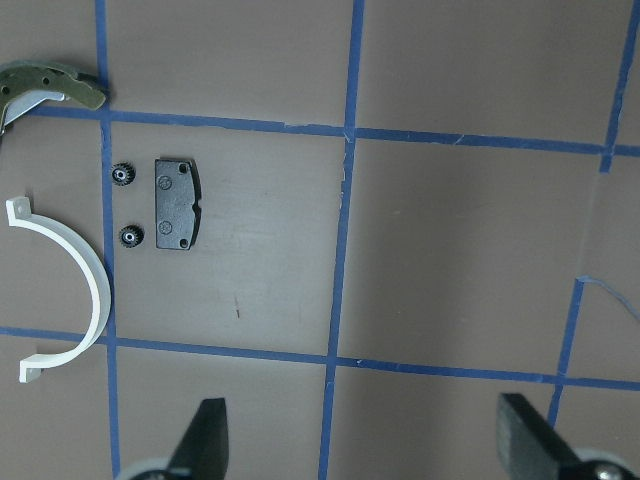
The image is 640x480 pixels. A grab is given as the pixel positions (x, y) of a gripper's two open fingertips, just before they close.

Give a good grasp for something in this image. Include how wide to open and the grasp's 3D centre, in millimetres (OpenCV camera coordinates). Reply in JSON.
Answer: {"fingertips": [[75, 281], [128, 284]], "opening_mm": 57, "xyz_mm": [-231, 43, 485]}

